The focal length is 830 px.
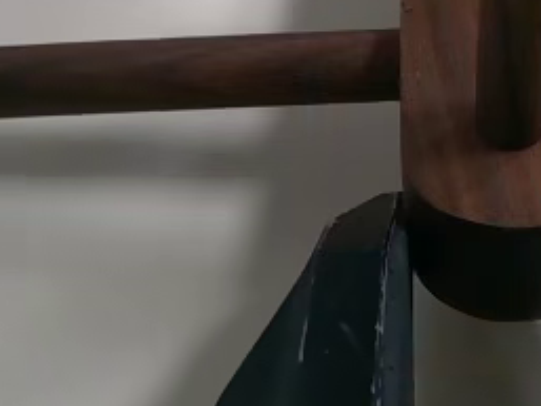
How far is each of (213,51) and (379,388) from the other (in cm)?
5.8

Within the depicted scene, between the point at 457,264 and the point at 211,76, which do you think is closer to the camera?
the point at 457,264

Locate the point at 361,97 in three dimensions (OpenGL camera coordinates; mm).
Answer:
(12, 14, -110)

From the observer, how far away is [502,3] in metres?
0.07

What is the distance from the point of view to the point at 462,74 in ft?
0.30

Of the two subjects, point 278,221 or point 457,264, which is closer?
point 457,264

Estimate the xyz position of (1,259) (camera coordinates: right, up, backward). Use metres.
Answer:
(-0.036, -0.008, -0.124)

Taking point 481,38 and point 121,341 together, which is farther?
point 121,341

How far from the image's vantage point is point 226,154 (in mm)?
128

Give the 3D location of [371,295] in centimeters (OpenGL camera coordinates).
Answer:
(0.9, -0.8, -7.4)

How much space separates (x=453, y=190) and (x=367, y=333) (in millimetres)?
20

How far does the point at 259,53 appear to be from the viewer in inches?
4.33

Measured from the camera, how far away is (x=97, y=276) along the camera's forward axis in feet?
0.40

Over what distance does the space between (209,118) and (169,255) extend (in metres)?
0.02

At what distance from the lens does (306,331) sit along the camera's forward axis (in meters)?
0.07

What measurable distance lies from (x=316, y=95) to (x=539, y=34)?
42mm

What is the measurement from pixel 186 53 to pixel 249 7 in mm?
44

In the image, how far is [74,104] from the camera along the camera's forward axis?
0.12m

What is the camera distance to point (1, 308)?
0.402 feet

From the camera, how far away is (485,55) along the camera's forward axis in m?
0.08
